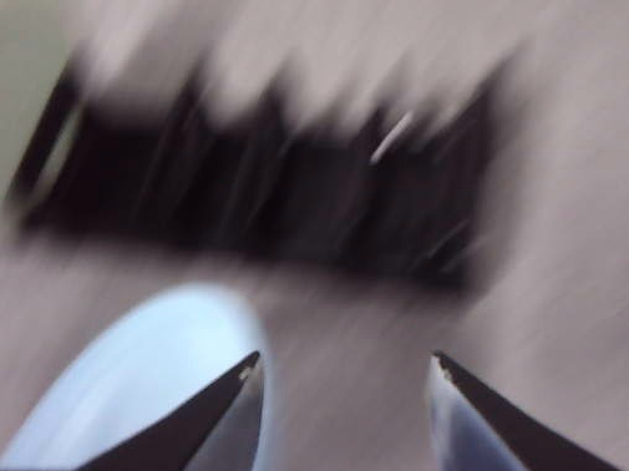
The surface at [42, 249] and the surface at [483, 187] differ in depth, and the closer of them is the surface at [483, 187].
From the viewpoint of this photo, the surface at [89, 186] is 442 mm away.
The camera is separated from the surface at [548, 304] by 329 mm.
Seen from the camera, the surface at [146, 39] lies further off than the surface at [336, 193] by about 132 mm.
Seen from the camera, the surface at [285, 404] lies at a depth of 349 mm.
